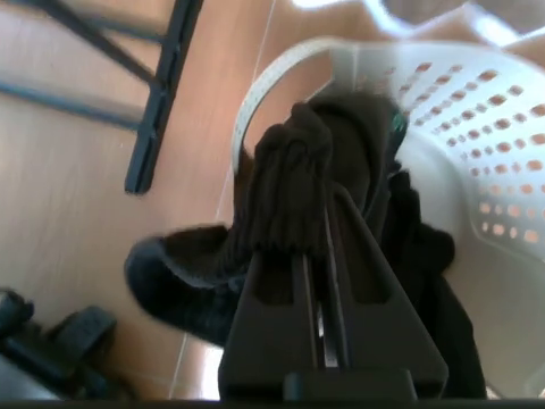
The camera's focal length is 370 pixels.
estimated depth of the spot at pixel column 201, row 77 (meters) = 0.705
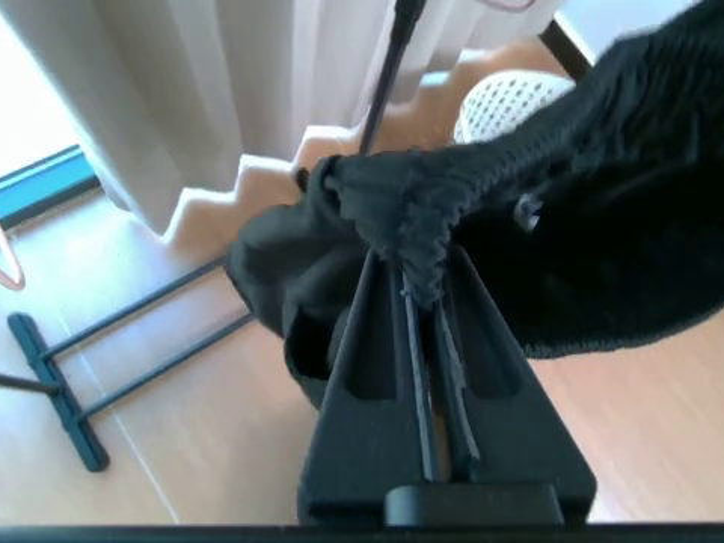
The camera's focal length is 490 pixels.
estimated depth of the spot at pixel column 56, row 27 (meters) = 0.658
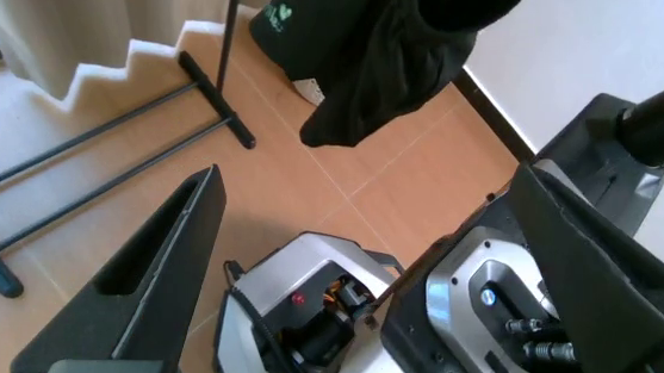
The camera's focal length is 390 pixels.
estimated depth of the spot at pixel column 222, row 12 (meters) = 1.391
